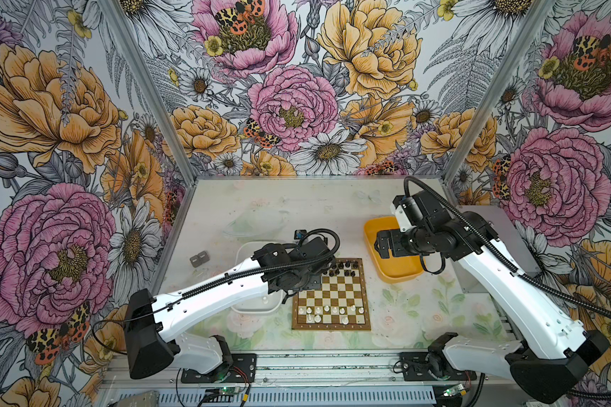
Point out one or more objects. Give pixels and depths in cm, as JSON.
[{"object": "small grey bracket", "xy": [203, 257], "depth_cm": 96.2}, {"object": "aluminium base rail", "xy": [275, 368], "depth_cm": 76.6}]
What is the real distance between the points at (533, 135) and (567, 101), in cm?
12.6
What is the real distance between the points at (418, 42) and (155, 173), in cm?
102.0
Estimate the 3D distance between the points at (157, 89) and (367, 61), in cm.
74.4
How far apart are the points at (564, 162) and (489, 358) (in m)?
0.563
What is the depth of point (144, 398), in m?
0.670
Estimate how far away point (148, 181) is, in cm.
95.6
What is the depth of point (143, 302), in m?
0.420
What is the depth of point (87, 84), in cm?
69.5
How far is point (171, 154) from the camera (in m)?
1.127
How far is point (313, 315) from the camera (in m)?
0.823
